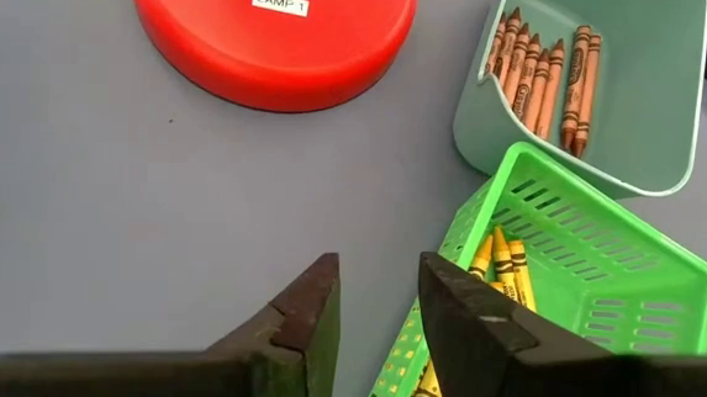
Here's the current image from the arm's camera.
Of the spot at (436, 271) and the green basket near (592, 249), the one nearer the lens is the spot at (436, 271).
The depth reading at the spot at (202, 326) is 169 mm.
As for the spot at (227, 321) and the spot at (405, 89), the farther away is the spot at (405, 89).
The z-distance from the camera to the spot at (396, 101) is 223 mm.
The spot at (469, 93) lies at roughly 203 mm from the camera.
